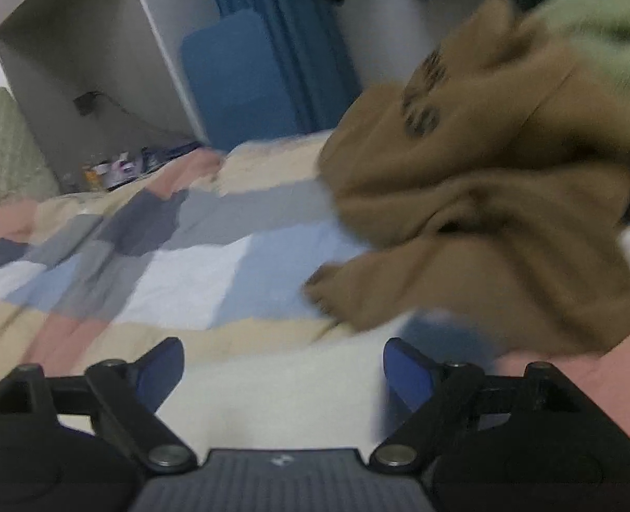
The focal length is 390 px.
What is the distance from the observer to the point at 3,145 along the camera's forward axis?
3.153 ft

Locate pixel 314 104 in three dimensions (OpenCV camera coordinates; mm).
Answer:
(4, -834, 2031)

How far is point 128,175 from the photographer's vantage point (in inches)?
54.66

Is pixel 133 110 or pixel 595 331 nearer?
pixel 595 331

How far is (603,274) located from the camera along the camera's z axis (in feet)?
0.732

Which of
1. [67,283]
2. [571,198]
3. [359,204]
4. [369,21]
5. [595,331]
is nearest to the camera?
[595,331]

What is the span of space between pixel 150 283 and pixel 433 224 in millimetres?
400

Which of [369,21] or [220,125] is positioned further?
[369,21]

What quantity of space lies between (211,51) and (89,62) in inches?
22.97

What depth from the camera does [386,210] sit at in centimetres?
36.3

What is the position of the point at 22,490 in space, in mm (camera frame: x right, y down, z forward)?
(-41, 34, 36)

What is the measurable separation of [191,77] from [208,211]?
3.258 feet

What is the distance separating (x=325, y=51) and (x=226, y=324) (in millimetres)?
1921

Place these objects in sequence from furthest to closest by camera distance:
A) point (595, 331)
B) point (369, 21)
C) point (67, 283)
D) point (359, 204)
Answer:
1. point (369, 21)
2. point (67, 283)
3. point (359, 204)
4. point (595, 331)

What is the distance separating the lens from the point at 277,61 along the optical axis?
4.247 feet

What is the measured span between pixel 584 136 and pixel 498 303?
0.570 feet

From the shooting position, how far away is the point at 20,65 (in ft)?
3.434

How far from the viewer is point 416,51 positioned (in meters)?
1.879

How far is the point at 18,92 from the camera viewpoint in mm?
1053

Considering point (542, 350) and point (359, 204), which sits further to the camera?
point (359, 204)

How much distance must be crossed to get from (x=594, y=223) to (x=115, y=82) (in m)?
1.707

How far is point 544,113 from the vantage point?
0.281 m

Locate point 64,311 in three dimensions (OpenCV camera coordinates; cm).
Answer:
(-38.7, 8.8, 50.8)
